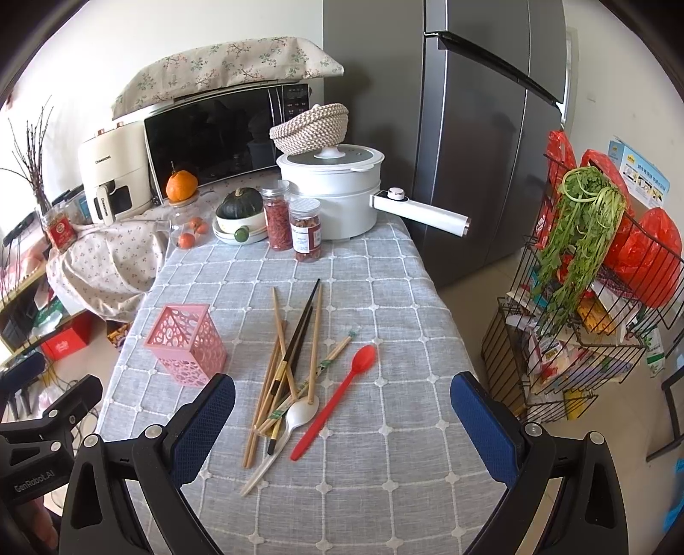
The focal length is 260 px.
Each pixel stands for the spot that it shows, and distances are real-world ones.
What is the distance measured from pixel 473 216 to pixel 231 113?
0.743 meters

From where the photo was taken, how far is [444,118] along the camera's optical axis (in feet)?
1.458

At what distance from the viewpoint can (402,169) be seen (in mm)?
627

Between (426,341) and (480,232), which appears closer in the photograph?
(426,341)

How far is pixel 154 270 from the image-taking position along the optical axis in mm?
642

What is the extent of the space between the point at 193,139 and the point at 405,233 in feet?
1.925

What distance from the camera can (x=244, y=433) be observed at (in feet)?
0.910

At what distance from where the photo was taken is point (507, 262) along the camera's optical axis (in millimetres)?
1040

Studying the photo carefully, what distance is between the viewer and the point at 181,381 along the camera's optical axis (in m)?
0.310

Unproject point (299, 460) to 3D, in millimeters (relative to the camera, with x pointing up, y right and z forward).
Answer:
(-183, -51, 257)

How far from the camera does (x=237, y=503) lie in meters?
0.210

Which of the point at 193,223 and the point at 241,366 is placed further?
the point at 193,223

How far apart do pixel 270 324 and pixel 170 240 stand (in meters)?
0.453

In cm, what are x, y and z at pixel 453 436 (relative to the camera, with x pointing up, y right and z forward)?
(-16.3, 13.2, 26.7)

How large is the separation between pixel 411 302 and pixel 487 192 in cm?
52.8

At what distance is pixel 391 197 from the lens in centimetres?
49.7

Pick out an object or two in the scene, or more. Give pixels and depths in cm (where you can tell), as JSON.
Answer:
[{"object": "squash", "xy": [240, 214], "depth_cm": 53.4}, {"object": "white spoon", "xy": [299, 416], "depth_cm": 28.7}, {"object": "long handle", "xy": [429, 215], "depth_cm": 47.0}, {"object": "pink perforated utensil holder", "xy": [187, 344]}, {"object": "red spoon", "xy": [364, 359], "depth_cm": 35.2}]

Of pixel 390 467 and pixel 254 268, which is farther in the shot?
pixel 254 268
